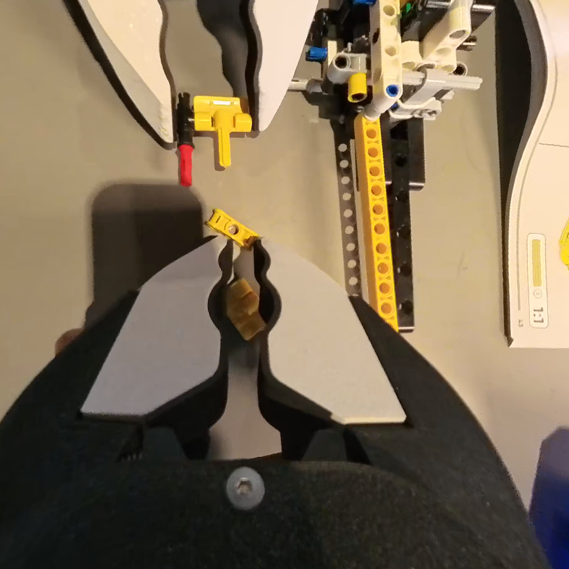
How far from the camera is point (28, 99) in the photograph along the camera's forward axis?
0.403 ft

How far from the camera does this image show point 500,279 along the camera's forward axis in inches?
7.04

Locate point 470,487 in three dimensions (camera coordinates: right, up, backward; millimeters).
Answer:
(30, -33, -61)

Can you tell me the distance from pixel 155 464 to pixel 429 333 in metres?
0.147

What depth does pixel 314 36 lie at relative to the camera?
0.154 meters

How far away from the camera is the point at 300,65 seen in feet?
0.501

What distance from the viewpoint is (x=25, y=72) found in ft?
0.402

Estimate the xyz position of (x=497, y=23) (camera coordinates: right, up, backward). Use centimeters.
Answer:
(11.2, 14.1, -18.0)

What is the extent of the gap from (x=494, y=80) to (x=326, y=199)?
0.114m

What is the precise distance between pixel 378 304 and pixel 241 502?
97mm

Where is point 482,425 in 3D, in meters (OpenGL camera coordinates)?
(0.092, -0.066, -0.175)

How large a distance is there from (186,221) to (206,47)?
0.084 m

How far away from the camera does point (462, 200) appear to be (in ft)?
0.570

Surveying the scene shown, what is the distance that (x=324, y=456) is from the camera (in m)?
0.061

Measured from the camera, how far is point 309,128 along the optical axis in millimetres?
155

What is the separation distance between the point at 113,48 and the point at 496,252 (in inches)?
7.54

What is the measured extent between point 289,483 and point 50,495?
3.8 centimetres

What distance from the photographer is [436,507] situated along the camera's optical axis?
55 mm
